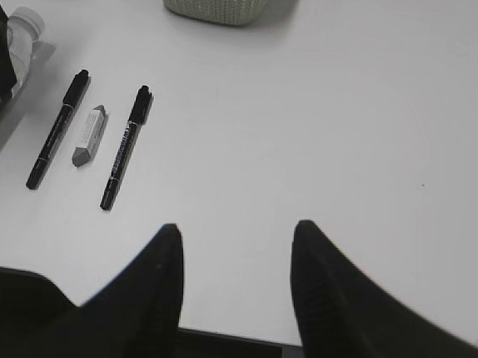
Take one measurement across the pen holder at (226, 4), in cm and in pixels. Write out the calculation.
Actual size ≈ 11.6 cm
Edges: (165, 4), (265, 4)
Apparent size = 265 - 165 = 100 px
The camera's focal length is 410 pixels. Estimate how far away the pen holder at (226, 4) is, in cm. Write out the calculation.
Depth = focal length × actual size / apparent size = 410 × 11.6 / 100 = 47.6 cm
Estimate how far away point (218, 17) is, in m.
0.470
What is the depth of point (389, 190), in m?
0.382
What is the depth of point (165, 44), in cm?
46.3
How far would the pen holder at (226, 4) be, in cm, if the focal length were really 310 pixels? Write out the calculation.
Depth = focal length × actual size / apparent size = 310 × 11.6 / 100 = 36.0 cm
